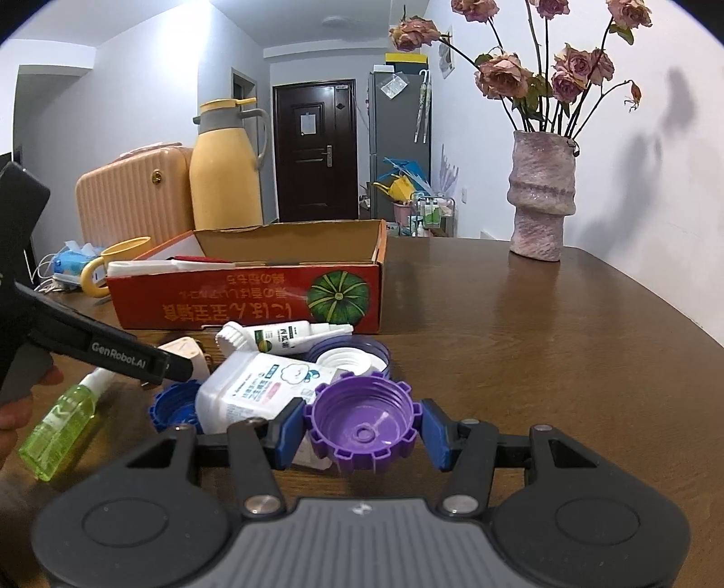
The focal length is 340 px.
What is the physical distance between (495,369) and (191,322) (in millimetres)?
310

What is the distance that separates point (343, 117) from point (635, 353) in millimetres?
4790

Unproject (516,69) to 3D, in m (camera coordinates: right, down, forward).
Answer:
(0.206, -0.346, 0.319)

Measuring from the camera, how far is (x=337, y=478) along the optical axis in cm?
18.2

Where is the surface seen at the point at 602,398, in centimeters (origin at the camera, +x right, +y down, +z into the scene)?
(20.0, 6.0, 22.6)

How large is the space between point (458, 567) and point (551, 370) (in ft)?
0.896

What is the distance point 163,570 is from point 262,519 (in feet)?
0.071

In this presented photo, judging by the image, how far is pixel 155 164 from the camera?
0.504 metres

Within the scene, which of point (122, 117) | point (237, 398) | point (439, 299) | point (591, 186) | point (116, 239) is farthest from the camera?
point (122, 117)

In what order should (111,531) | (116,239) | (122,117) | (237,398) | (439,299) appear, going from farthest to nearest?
(122,117), (116,239), (439,299), (237,398), (111,531)

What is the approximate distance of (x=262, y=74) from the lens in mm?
3451

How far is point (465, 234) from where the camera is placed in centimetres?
182.6

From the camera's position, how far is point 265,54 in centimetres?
335.8

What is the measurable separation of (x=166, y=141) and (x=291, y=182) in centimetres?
234.7

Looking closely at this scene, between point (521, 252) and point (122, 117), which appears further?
point (122, 117)

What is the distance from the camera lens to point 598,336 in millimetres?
316

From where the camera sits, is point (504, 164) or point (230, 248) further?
point (504, 164)

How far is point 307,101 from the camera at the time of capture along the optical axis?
3924 millimetres

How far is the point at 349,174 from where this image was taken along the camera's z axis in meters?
4.381

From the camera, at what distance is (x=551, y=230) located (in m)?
0.537

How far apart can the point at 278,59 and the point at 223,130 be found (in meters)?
4.676

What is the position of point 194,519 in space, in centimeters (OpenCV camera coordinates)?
(-3.0, 3.4, 4.7)

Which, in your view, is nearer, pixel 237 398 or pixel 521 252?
pixel 237 398
